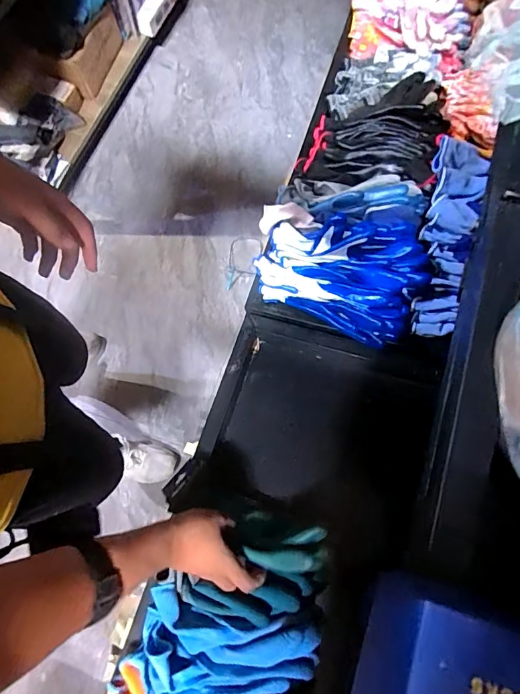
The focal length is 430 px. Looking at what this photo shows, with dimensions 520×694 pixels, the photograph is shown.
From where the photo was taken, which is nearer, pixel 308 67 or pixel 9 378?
pixel 9 378

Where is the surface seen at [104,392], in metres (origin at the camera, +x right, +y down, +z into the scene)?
(-0.487, 0.142, 1.343)

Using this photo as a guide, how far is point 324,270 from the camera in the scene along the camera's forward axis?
64.0 centimetres

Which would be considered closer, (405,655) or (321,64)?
(405,655)

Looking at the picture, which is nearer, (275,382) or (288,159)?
(275,382)

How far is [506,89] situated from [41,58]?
1588mm

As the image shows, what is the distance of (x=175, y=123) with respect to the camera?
166.9 cm

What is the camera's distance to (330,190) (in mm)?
727

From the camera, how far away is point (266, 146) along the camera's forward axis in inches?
65.98

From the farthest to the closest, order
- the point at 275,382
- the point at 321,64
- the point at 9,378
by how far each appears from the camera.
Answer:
the point at 321,64, the point at 275,382, the point at 9,378

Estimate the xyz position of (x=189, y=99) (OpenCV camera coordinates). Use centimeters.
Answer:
(-28.1, -99.2, 172.4)

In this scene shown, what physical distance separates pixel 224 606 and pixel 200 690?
0.090m

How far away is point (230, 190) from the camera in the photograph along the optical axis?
1604 millimetres

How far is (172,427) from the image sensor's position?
1319 millimetres

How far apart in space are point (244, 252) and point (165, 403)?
59.2cm

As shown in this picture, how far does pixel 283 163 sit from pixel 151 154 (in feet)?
1.649

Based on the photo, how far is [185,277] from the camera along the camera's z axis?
4.880 ft

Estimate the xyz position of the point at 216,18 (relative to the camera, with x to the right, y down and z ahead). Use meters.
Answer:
(-0.187, -1.397, 1.827)

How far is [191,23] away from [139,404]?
1606 millimetres

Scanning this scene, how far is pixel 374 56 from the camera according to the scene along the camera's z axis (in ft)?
2.750

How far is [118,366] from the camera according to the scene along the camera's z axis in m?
1.384

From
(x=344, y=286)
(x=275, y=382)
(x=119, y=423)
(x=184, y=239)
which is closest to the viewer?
(x=344, y=286)

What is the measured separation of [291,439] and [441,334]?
0.280 meters
